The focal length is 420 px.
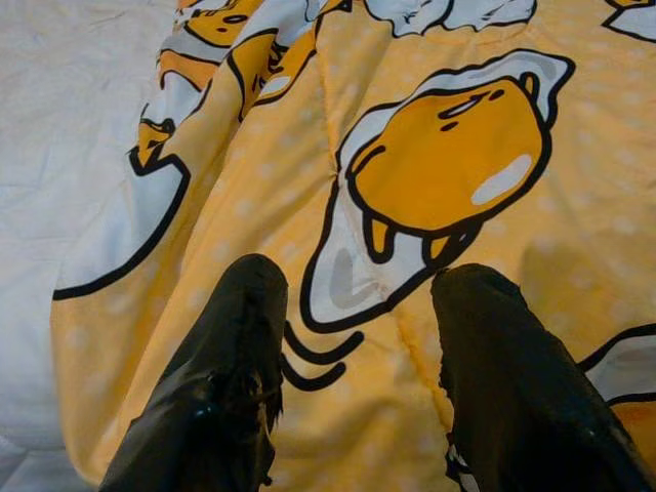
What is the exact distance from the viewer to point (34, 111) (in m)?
0.48

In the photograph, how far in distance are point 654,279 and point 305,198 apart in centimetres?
18.9

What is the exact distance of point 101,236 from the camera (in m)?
0.24

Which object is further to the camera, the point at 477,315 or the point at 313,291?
the point at 313,291

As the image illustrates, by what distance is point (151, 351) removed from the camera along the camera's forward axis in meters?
0.23

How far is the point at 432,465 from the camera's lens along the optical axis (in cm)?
18.6

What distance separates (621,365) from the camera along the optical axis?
0.656ft

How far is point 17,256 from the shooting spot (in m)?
0.32

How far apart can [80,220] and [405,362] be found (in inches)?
10.90

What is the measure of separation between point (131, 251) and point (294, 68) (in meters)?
0.20

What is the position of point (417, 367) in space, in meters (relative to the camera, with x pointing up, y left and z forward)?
(-0.059, -0.043, 0.199)

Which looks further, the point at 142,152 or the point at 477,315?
the point at 142,152

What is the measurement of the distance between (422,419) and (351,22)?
331 millimetres

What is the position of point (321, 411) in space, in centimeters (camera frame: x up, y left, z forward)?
(-7.9, 0.3, 19.7)

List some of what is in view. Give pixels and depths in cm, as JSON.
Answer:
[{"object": "egg drawing", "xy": [451, 165], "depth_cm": 24.7}]

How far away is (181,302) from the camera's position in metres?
0.23

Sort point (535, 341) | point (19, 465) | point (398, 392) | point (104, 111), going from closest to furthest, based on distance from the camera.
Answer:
point (535, 341), point (398, 392), point (19, 465), point (104, 111)

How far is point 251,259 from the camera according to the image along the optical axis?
9.8 cm
